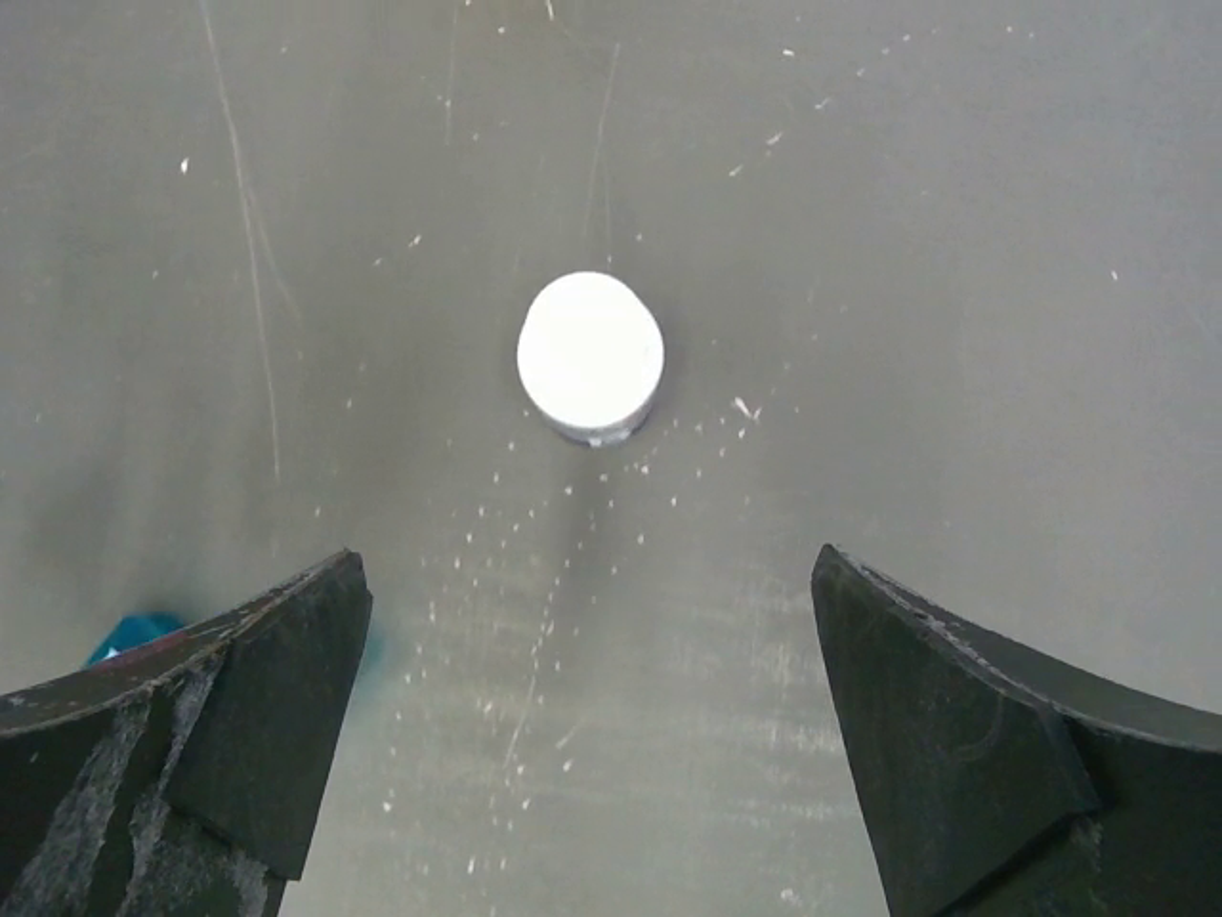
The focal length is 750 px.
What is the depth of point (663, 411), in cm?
31.9
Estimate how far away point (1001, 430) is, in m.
0.315
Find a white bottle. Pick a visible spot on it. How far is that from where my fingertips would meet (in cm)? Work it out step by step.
Where the fingertips would meet: pixel (592, 566), depth: about 14.9 cm
White bottle: pixel (592, 354), depth: about 24.4 cm
Ahead = object depth - fingertip depth = 24.4 - 14.9 = 9.5 cm
Right of the fingertips: about -0.2 cm
Down from the fingertips: about -5.6 cm
Distance = sqrt(ahead^2 + right^2 + down^2) = sqrt(9.5^2 + (-0.2)^2 + (-5.6)^2) = 11.0 cm
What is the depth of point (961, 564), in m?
0.310
